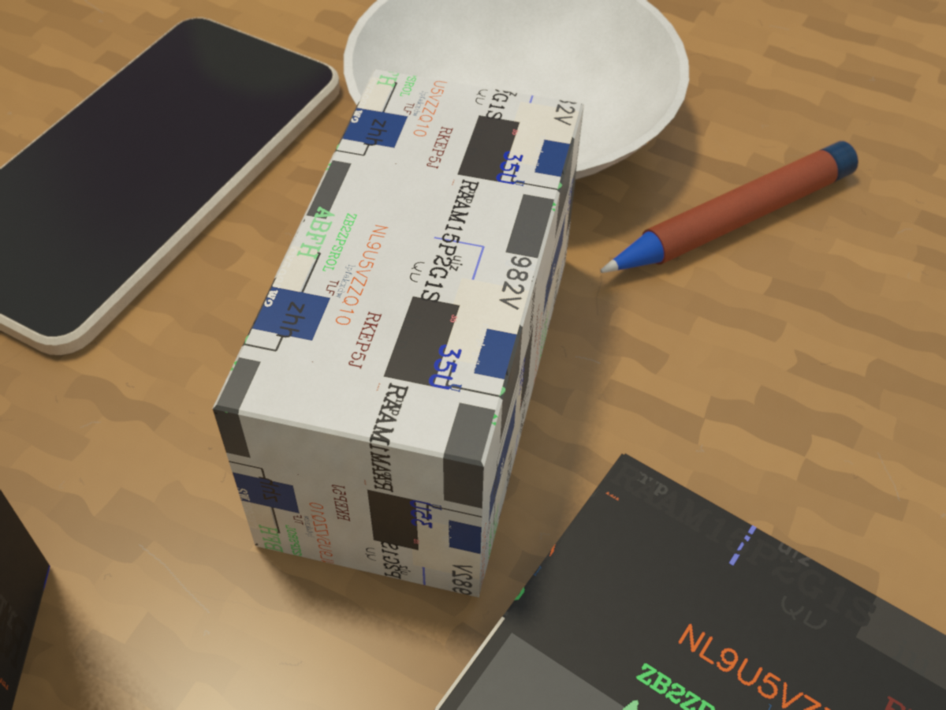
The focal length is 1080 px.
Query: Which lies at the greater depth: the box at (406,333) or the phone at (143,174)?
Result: The more distant is the phone.
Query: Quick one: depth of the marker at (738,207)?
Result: Its depth is about 0.366 metres.
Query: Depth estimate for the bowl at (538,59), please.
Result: About 0.425 metres.
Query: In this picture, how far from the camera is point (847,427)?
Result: Its depth is about 0.325 metres.
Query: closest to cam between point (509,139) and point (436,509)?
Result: It looks like point (436,509) is nearer.
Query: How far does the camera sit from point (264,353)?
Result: Approximately 0.254 metres.
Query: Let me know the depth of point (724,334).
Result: It's about 0.347 metres away.
